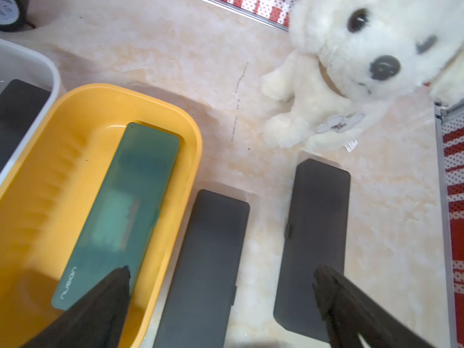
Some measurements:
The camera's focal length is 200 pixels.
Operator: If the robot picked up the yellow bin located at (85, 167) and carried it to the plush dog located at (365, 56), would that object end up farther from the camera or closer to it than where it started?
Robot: Closer.
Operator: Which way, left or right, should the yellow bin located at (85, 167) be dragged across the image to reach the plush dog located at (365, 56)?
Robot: Right.
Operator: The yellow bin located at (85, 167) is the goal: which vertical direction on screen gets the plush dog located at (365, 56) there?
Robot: Down.
